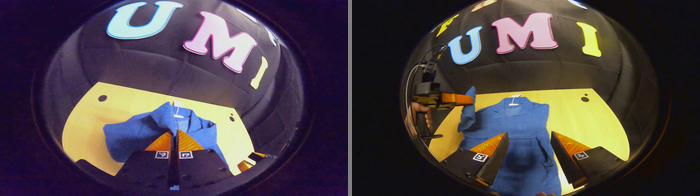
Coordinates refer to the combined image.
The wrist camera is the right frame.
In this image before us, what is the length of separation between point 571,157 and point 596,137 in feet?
0.965

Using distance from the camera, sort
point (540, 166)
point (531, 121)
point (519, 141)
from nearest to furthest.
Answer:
point (540, 166)
point (519, 141)
point (531, 121)

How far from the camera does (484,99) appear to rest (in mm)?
626

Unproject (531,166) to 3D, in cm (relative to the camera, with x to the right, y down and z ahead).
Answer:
(1.4, 23.1, 19.6)

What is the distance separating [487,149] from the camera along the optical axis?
8.5 centimetres

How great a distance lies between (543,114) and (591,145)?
26.0cm

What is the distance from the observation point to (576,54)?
0.387 metres

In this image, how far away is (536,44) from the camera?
0.386 meters

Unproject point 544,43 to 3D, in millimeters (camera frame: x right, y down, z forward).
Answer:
(96, -348, 370)

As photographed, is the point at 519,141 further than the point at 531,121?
No

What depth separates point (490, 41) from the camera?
1.265 feet

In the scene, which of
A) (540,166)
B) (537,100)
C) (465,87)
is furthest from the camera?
(465,87)

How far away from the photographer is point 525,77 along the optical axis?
0.561 m

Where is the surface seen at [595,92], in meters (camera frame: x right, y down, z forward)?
(0.512, -0.065, 0.503)

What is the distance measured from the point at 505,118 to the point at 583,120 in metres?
0.367

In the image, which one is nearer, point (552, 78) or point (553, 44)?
point (553, 44)

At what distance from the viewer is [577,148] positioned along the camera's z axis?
78 mm

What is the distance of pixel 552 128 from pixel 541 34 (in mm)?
524

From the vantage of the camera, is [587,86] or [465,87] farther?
[465,87]

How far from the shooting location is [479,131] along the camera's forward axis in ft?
1.099

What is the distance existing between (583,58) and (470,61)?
76.2cm

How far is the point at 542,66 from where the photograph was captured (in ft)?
1.602

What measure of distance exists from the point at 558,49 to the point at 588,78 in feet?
1.053
